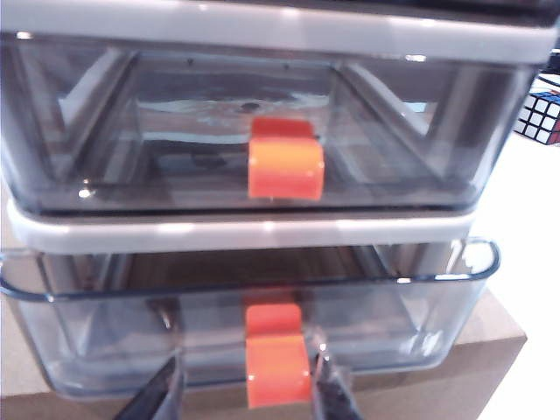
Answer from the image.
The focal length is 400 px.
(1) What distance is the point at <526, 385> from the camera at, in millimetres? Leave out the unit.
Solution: 244
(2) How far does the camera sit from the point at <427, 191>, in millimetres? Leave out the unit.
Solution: 116
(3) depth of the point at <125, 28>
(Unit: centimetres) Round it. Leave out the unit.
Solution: 8
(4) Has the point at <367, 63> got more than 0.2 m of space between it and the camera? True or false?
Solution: false
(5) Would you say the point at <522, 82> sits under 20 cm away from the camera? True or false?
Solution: true
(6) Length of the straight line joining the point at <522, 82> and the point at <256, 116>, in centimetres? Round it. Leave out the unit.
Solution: 7
